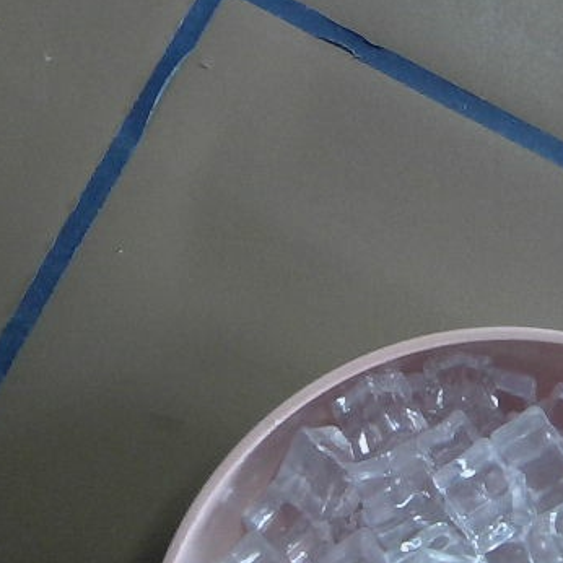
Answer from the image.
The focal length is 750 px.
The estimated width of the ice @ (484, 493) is 2.5 cm.
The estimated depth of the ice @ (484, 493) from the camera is 23.3 cm.
